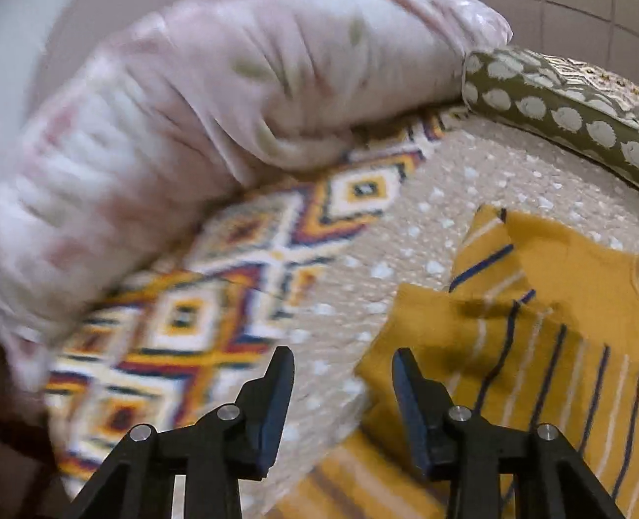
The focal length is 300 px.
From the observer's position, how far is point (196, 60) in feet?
0.761

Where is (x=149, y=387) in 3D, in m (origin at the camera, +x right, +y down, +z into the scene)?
(-0.160, 0.115, 0.231)

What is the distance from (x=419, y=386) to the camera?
86mm

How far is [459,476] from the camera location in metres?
0.049

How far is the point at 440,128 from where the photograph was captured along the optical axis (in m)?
0.401

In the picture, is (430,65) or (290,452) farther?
(430,65)

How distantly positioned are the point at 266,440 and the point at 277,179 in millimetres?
355

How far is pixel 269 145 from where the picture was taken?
0.960ft

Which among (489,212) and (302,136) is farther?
(302,136)

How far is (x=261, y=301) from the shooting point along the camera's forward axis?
26.0 cm

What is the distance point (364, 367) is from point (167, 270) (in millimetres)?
265

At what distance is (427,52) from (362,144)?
169 mm

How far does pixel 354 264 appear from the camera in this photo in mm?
258

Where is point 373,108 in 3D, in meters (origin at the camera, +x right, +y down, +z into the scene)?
(0.068, -0.199, 0.359)

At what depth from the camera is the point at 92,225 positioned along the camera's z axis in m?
0.256

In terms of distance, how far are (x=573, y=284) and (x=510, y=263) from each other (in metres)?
0.074

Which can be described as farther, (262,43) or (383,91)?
(383,91)

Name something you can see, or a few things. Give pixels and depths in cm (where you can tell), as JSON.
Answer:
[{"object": "spotted bolster", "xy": [588, 123]}, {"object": "folded sleeve cuff", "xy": [425, 330], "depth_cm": 15.8}]
